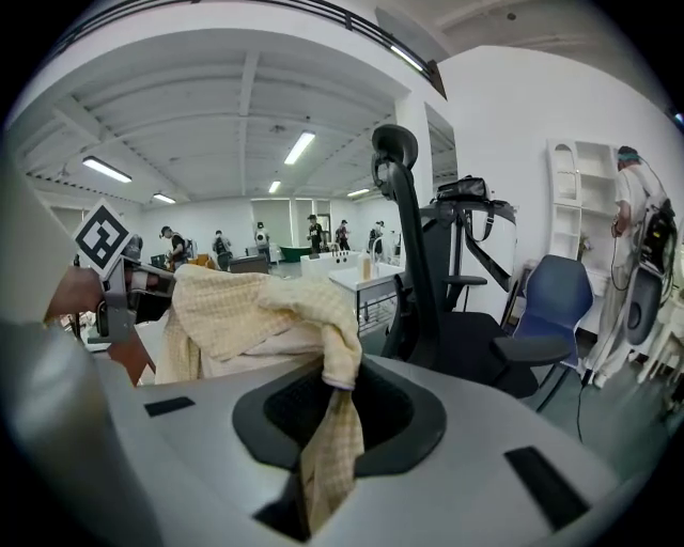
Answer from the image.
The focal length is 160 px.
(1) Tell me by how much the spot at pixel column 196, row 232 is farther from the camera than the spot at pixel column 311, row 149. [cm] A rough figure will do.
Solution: 107 cm
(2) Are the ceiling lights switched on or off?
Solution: Switched on.
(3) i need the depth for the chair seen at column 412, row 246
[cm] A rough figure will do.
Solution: 29 cm
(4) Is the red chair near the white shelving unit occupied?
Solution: The chair is blue, not red, and it is unoccupied.
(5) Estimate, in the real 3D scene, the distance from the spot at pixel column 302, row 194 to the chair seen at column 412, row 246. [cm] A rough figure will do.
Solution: 536 cm
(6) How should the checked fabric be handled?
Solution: Grasp it gently and lift it slowly so that it does not snag on nearby objects.
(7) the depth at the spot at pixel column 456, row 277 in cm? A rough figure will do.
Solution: 74 cm
